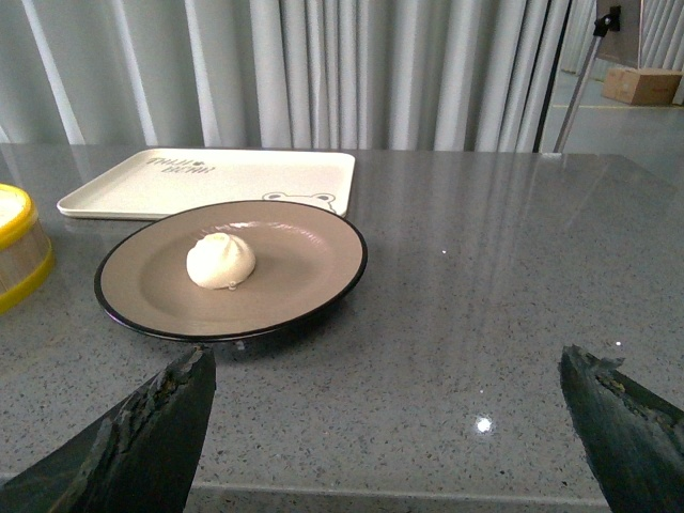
Say which is more distant from the camera: the spot at pixel (594, 212) or the spot at pixel (391, 121). spot at pixel (391, 121)
The spot at pixel (231, 154) vs the spot at pixel (424, 332): is the first one nearer the camera? (yes/no) No.
how far apart the spot at pixel (391, 121) and the spot at pixel (424, 332)
In meters, please. 0.556
What is the distance between the camera and the spot at pixel (72, 95)? In meters, please. 0.780
distance from camera to the spot at pixel (71, 140)? In meters, please. 0.836
distance from camera to the spot at pixel (174, 39)? In meters, please. 0.752
